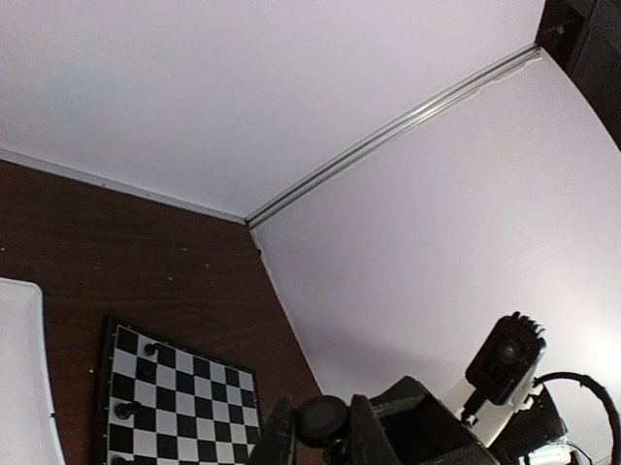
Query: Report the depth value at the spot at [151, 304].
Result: Its depth is about 17.3 in.
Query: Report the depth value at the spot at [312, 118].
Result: Its depth is about 25.0 in.
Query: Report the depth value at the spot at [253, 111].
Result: Its depth is about 21.2 in.
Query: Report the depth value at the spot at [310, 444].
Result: Its depth is about 2.7 in.
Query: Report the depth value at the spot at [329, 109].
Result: Its depth is about 24.8 in.
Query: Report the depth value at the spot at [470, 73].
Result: Its depth is about 27.4 in.
